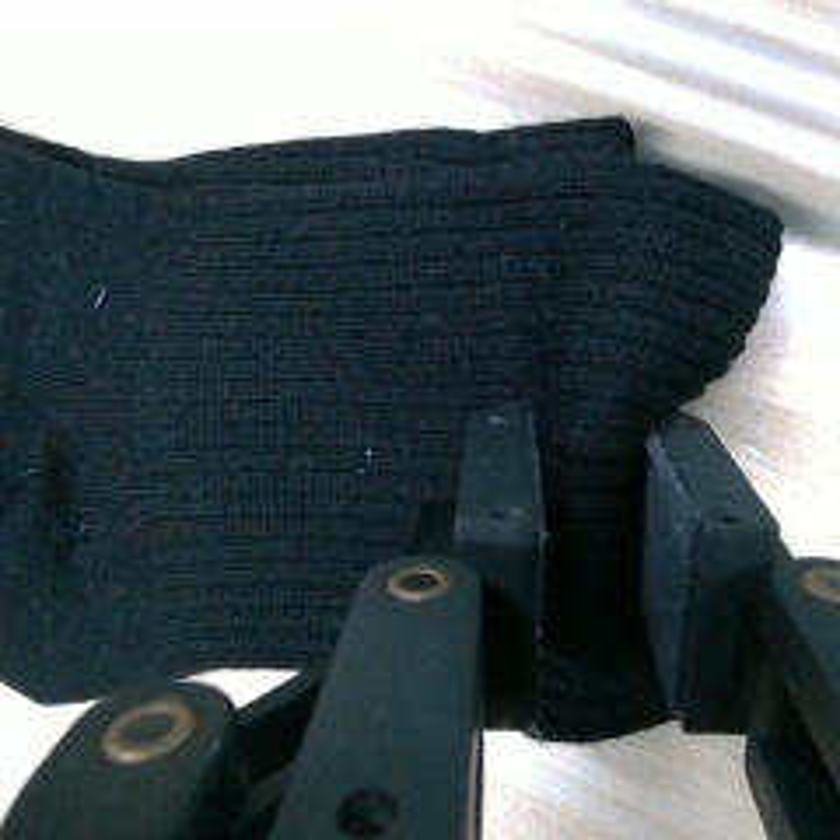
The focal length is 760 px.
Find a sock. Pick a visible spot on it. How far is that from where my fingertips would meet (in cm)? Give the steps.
Where the fingertips would meet: pixel (576, 463), depth ≈ 11.2 cm
Sock: pixel (134, 383), depth ≈ 12.0 cm
Ahead = object depth - fingertip depth = 12.0 - 11.2 = 0.8 cm
Right of the fingertips ≈ -6.9 cm
Down from the fingertips ≈ -1.2 cm
Total distance = √(ahead² + right² + down²) = √(0.8² + (-6.9)² + (-1.2)²) = 7.0 cm
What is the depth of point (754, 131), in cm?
10.8
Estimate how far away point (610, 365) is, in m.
0.091
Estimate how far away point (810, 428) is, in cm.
10.8
